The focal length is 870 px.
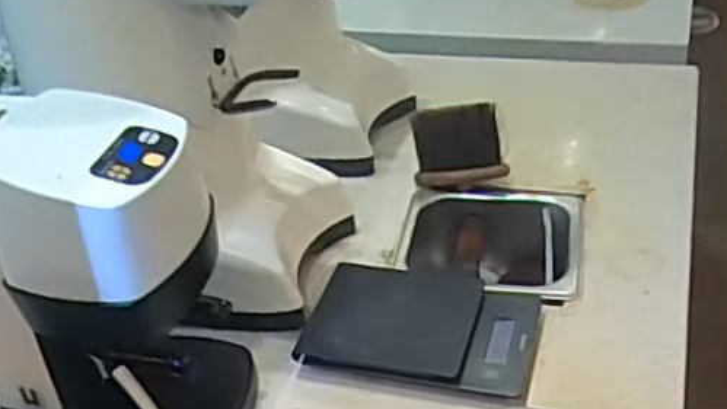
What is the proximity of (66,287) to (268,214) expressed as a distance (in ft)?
0.860

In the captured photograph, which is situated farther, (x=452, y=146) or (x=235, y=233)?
(x=452, y=146)

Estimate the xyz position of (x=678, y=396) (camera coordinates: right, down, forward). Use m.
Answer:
(0.232, 0.142, 0.642)

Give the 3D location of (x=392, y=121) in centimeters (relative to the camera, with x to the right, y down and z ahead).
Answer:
(3.2, -9.3, 97.3)

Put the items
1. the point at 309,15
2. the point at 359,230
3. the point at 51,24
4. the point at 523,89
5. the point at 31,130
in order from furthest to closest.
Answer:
the point at 523,89
the point at 309,15
the point at 359,230
the point at 51,24
the point at 31,130

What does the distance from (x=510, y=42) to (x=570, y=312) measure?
0.473 metres

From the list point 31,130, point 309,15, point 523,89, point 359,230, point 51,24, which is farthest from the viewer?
point 523,89

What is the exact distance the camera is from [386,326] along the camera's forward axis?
70.7 cm

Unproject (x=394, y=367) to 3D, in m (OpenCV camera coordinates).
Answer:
(0.024, 0.127, 0.673)

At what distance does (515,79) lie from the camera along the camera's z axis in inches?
40.62

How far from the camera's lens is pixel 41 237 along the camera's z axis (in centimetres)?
52.4

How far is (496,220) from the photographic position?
858 mm

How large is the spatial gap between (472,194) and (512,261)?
0.080 m

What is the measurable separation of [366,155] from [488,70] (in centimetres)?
19.7

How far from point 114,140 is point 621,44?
2.443 ft

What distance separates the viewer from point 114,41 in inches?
26.19

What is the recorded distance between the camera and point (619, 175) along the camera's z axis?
0.873 metres

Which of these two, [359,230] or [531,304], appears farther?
[359,230]

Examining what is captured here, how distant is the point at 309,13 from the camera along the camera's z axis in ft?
3.021

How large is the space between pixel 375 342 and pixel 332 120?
0.291 metres

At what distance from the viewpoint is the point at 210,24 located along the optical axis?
2.231 feet

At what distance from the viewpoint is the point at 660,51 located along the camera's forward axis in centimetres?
107.9

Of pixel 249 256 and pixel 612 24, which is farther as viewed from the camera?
pixel 612 24
